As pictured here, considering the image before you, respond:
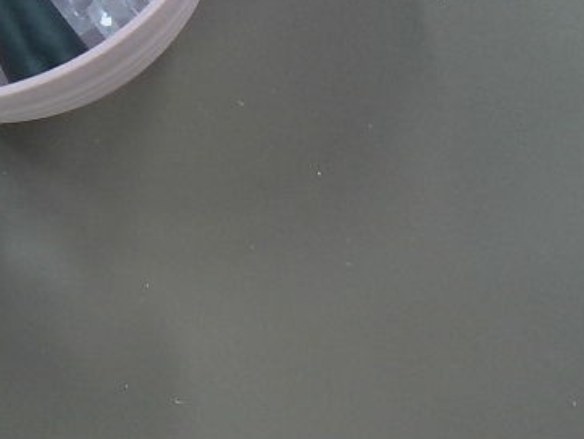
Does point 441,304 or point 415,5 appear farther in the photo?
point 415,5

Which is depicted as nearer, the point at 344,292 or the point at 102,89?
the point at 102,89

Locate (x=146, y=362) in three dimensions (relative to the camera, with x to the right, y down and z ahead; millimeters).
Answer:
(-63, 62, 325)

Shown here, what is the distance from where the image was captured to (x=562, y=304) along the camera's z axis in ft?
1.061

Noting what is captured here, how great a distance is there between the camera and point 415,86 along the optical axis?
0.347 meters

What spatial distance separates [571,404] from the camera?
314 millimetres

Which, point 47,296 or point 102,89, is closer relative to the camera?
point 102,89

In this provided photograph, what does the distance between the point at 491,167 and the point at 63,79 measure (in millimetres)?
186

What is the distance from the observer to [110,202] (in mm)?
341

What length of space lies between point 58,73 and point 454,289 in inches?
7.21

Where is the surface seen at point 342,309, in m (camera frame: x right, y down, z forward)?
(0.022, 0.039, 0.327)

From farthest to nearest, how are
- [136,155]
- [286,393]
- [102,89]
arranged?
[136,155]
[286,393]
[102,89]

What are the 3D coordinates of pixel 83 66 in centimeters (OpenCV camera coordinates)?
(-7.0, -5.1, 25.6)

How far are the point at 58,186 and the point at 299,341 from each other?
12.9 centimetres

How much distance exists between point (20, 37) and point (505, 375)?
0.764 ft

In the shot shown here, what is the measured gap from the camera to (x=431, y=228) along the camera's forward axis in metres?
0.333

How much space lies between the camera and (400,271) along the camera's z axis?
0.329m

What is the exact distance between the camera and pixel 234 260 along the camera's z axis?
0.333 meters

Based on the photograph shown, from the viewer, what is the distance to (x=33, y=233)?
13.35 inches

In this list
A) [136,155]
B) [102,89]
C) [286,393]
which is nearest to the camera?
[102,89]

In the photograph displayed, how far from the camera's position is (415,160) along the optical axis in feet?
1.114

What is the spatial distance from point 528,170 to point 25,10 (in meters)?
0.217

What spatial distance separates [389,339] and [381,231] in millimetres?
48
